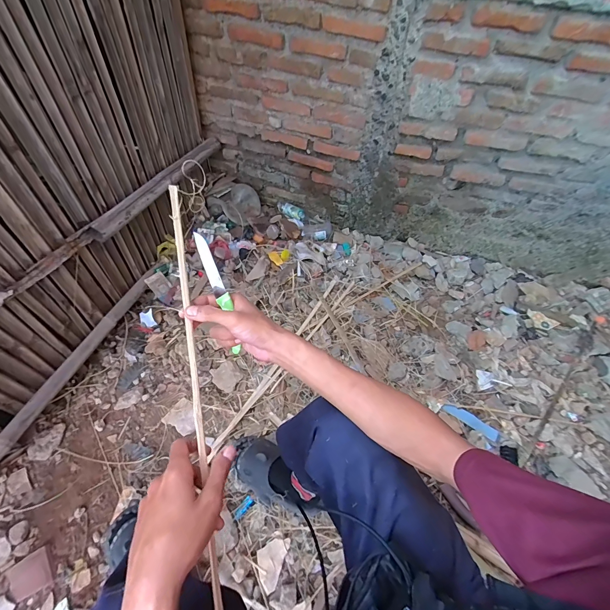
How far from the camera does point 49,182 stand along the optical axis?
84.8cm

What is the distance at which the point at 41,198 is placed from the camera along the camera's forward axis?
33.03 inches

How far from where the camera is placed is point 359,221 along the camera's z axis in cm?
158.7

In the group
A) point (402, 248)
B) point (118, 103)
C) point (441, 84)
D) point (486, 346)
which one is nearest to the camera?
point (118, 103)

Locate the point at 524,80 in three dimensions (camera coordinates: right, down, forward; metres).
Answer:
(0.781, -0.799, 1.105)

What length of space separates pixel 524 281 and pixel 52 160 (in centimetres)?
194.3

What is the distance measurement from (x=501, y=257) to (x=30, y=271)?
1.920m

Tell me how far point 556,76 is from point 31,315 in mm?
1881

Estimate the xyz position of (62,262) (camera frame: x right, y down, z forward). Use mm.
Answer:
(-725, -128, 927)

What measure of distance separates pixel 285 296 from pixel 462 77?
3.358 ft

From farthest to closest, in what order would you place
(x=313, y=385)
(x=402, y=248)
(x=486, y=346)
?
1. (x=402, y=248)
2. (x=486, y=346)
3. (x=313, y=385)

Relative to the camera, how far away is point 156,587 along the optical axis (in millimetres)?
250

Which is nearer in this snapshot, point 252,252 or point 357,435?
point 357,435

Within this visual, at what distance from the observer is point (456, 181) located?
1.400 meters

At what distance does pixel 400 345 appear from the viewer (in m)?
1.252

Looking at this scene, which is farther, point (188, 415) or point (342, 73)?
point (342, 73)

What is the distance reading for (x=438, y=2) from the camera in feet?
3.221

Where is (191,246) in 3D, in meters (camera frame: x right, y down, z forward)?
(-0.529, -0.269, 1.437)

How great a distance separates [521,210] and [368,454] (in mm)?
1490

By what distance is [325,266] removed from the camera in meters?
1.474

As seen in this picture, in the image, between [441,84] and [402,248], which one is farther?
[402,248]

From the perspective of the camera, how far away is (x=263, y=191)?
1679mm

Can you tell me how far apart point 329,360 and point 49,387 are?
0.992m
